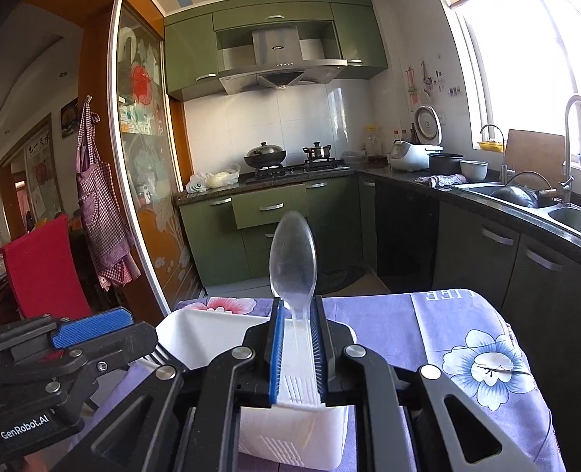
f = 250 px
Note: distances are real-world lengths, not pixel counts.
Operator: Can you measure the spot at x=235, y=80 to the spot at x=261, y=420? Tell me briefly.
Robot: About 195.1 cm, straight-line.
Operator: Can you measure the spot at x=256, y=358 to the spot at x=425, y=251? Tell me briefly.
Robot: About 109.8 cm, straight-line.
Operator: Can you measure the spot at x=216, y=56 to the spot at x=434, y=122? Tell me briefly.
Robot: About 160.1 cm, straight-line.
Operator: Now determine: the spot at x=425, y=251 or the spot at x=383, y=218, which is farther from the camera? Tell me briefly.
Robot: The spot at x=383, y=218, I'd say.
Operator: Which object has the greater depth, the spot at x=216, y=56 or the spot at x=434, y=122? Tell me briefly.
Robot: I'd go with the spot at x=216, y=56.
